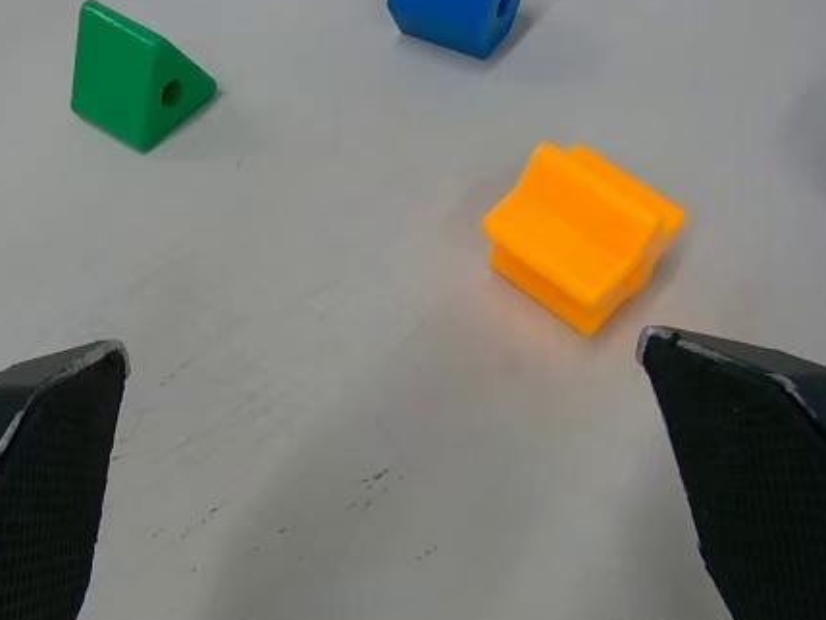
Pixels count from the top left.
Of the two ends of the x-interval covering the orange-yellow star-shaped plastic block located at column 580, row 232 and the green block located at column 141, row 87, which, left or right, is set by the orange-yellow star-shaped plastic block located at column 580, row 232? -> right
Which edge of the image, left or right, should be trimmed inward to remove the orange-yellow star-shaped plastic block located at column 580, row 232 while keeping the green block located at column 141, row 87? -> right
